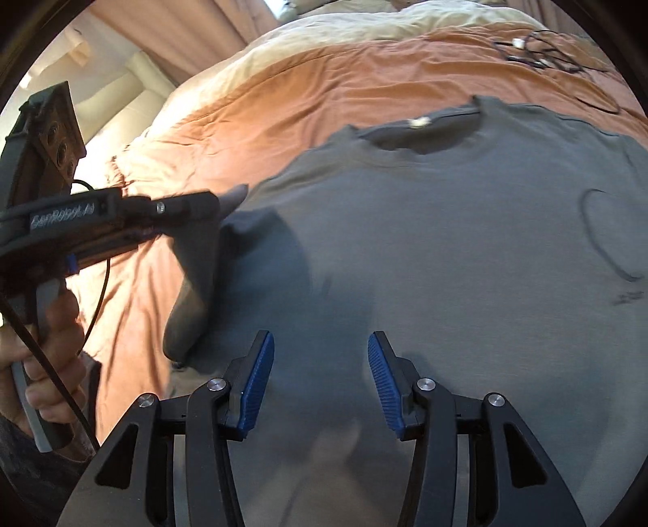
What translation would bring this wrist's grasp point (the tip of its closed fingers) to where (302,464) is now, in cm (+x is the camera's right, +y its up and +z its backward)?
(-1.5, -10.6, -1.9)

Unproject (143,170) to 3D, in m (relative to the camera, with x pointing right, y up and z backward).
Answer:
(-0.551, 0.321, -0.594)

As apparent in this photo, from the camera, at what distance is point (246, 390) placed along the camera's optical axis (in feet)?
0.255

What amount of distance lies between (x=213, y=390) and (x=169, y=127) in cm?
85.5

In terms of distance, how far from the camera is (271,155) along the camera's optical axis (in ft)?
1.314

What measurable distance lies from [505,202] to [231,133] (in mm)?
561

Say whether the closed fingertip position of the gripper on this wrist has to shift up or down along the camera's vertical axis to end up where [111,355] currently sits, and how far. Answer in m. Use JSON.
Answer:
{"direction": "down", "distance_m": 0.142}

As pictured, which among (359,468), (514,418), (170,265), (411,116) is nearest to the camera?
(514,418)

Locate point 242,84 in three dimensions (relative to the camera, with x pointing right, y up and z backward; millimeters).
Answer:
(-192, 466, -472)

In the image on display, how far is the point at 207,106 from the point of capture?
50.9 cm

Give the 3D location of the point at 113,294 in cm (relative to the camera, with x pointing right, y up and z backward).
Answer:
(-53.6, -5.6, -48.8)

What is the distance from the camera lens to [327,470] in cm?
14.0

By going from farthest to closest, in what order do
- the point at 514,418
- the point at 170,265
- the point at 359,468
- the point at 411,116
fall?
the point at 170,265 → the point at 411,116 → the point at 359,468 → the point at 514,418

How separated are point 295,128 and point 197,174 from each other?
0.871ft

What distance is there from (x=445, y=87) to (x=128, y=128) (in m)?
1.527

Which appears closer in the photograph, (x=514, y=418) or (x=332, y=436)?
(x=514, y=418)

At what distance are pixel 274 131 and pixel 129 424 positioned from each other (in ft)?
1.639

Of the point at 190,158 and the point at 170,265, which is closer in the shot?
the point at 170,265

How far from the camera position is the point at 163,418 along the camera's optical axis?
0.063 m

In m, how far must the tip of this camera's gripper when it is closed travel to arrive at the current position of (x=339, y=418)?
0.073

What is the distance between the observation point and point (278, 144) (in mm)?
411

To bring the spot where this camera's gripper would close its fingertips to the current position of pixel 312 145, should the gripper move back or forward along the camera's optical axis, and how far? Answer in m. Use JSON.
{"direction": "forward", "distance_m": 0.228}

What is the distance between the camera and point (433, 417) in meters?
0.063

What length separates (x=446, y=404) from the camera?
0.067 m

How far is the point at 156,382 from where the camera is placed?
286 millimetres

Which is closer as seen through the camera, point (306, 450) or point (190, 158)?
point (306, 450)

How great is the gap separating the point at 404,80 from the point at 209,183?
0.426 meters
